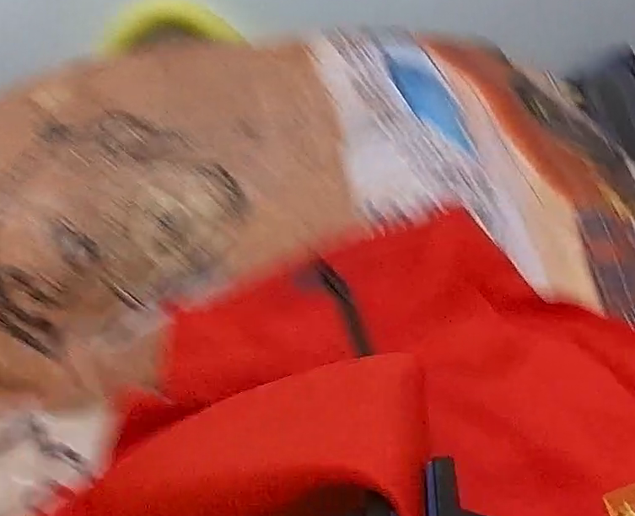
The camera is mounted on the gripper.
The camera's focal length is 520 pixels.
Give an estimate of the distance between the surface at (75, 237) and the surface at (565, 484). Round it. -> 34 centimeters
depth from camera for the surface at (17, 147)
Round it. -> 36 centimeters
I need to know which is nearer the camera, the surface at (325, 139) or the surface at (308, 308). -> the surface at (308, 308)
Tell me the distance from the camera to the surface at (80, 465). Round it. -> 30 centimeters
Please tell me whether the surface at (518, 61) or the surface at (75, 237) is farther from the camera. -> the surface at (518, 61)
